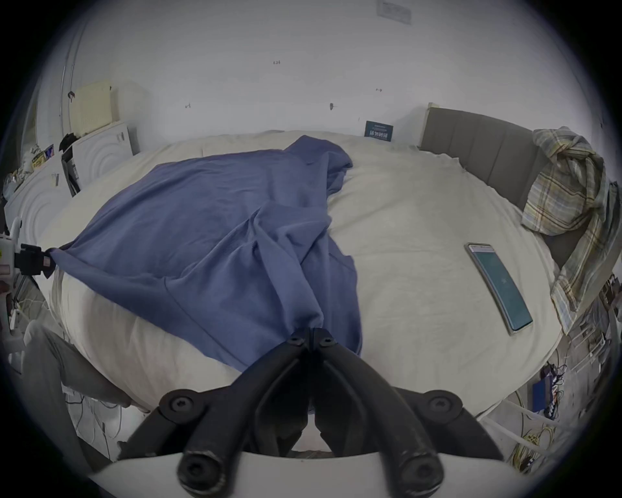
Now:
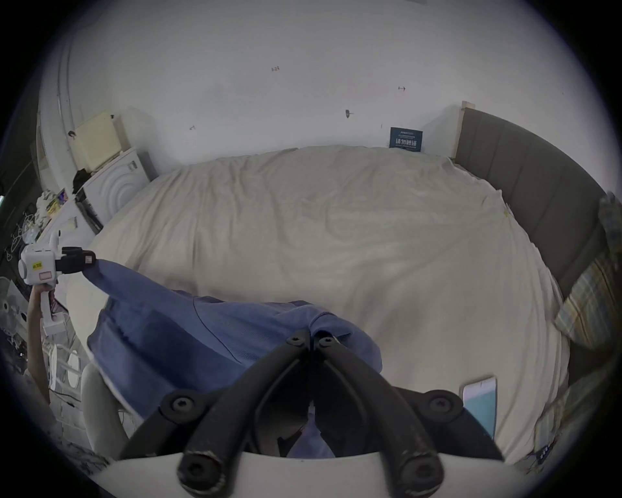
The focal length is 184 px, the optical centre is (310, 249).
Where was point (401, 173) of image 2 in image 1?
[375, 146]
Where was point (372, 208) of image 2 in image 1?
[355, 154]
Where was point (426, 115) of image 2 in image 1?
[397, 113]
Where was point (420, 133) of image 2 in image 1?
[391, 127]
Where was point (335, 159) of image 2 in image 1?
[319, 136]
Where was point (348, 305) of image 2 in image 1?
[350, 187]
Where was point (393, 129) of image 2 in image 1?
[368, 123]
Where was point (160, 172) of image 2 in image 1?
[144, 149]
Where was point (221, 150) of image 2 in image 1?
[211, 130]
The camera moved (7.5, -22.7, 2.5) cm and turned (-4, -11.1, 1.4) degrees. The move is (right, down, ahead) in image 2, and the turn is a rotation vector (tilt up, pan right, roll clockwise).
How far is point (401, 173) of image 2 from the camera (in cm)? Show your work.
Match in image 1: (375, 146)
Lens distortion: too large to triangulate
Estimated depth ~ 55.0 cm
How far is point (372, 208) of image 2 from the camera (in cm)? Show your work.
Match in image 1: (355, 154)
Lens distortion: too large to triangulate
Estimated depth ~ 42.3 cm
